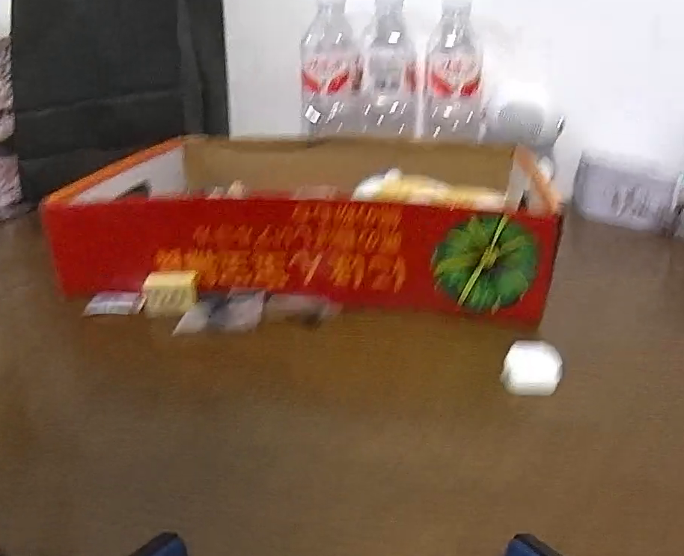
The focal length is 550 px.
**Question:** Estimate the distance from the camera to pixel (308, 95). Report lengths in centimeters. Roughly is fine. Use a full sentence.
**Answer:** Relative to the camera, pixel (308, 95) sits at a depth of 60 cm.

**Question:** How distant is pixel (667, 78) from the small white case at (530, 366), in centimeters? Roughly is fine. Use a full sentence.
**Answer:** A string stretched from the small white case at (530, 366) to pixel (667, 78) would measure 50 cm.

**Question:** How far off is the small white case at (530, 366) from whoever took this picture, in centimeters? Roughly is fine. Use a full sentence.
**Answer:** The photo places the small white case at (530, 366) at a depth of 26 cm.

**Question:** Is pixel (325, 478) or pixel (667, 78) the nearer one? Use a full sentence.
**Answer:** Between pixel (325, 478) and pixel (667, 78), the one that comes first in depth is pixel (325, 478).

**Question:** Based on this photo, what's the distance between pixel (254, 240) and pixel (325, 478), in centimeters? Roughly is fine. Use a full sentence.
**Answer:** Taking depth into account, pixel (254, 240) and pixel (325, 478) are 16 cm apart.

**Question:** Which one's nearer, pixel (40, 515) or pixel (254, 240)? Use a full sentence.
**Answer:** In the comparison between pixel (40, 515) and pixel (254, 240), the closer to the camera is pixel (40, 515).

**Question:** Does pixel (245, 530) fall at a range of less than 7 cm from the camera?
**Answer:** nope

**Question:** does pixel (517, 79) exceed 40 cm in distance from the camera
**Answer:** yep

